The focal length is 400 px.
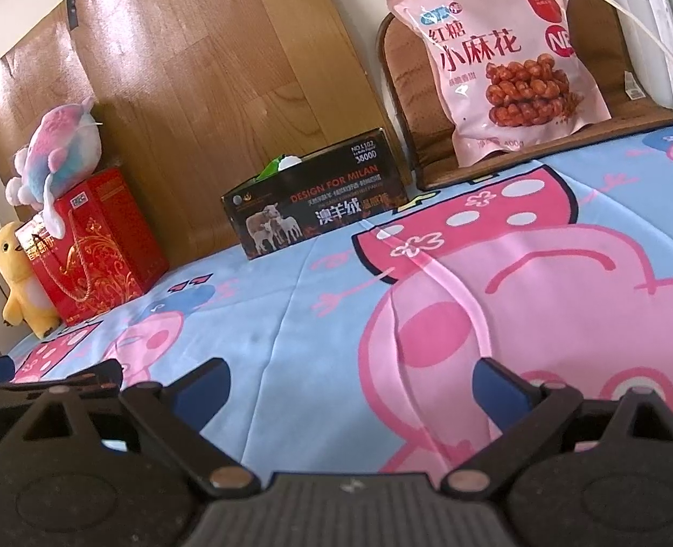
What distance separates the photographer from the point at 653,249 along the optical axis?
0.566 feet

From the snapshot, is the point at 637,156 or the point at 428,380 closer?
the point at 428,380

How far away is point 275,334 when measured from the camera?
275 mm

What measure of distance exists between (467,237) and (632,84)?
0.44 m

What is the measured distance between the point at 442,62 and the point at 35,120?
0.70 metres

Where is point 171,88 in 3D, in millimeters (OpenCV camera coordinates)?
(-247, -274, 516)

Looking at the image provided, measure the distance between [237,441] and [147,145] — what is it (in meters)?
0.53

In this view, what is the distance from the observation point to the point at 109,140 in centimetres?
56.3

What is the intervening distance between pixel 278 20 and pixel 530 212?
1.342ft

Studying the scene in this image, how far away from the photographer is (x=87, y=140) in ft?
1.61

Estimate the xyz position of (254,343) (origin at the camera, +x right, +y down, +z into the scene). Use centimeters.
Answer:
(-5.8, 4.9, 27.5)

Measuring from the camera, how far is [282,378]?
226mm

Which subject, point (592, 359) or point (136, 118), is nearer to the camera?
point (592, 359)

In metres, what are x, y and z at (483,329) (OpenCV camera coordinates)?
(0.073, 0.028, 0.190)

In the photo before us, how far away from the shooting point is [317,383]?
20.9 cm

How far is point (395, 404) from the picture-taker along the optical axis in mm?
173

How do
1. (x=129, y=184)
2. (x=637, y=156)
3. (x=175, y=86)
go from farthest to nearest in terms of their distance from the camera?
(x=129, y=184) → (x=175, y=86) → (x=637, y=156)

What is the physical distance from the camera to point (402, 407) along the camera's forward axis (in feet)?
0.56

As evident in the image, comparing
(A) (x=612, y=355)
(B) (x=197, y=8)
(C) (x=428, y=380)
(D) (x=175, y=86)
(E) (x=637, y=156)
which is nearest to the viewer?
(A) (x=612, y=355)

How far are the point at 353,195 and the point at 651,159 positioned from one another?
30.6 centimetres

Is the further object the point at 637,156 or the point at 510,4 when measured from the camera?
the point at 510,4

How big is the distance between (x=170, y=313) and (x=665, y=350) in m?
0.43

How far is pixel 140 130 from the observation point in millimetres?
552
